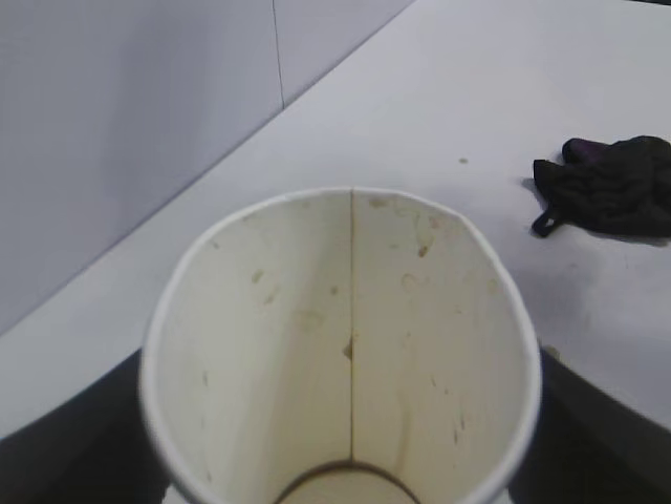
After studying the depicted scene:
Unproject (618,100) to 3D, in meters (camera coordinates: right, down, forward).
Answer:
(0.262, -0.130, 0.517)

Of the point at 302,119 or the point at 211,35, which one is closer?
the point at 211,35

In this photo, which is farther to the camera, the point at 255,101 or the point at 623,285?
the point at 255,101

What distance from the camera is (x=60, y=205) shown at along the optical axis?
35.5cm

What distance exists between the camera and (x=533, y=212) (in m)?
0.415

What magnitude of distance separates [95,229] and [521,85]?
1.364 feet

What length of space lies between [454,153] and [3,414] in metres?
0.376

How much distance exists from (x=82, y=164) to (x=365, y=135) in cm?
24.0

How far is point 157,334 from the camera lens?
100mm

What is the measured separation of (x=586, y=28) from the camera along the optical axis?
0.629m

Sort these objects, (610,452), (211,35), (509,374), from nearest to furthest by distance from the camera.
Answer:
(610,452), (509,374), (211,35)

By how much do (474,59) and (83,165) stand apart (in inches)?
16.44

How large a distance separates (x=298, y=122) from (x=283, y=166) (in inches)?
2.59

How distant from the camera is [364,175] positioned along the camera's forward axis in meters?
0.454

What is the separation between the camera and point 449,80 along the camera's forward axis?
0.558 meters

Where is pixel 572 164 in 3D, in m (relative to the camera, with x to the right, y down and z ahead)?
(0.178, -0.057, 0.420)

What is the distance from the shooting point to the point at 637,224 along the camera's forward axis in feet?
1.278

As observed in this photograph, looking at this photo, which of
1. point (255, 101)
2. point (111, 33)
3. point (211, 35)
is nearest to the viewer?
point (111, 33)

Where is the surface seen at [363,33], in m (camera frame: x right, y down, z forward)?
(0.023, -0.220, 0.585)

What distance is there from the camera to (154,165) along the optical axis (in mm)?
408

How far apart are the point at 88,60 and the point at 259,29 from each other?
0.156m

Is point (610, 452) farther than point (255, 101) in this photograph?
No

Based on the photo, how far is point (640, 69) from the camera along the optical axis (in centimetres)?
55.6
